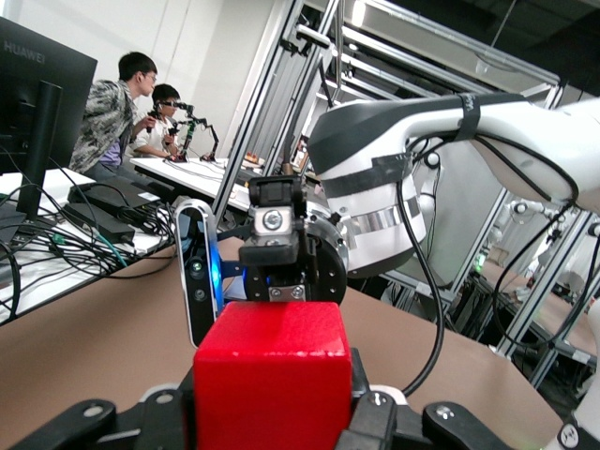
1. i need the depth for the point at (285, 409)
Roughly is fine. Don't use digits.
eleven centimetres
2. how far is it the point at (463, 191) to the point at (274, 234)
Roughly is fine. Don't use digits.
two hundred fifty-six centimetres
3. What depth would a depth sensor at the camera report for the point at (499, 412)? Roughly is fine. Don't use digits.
ninety-one centimetres
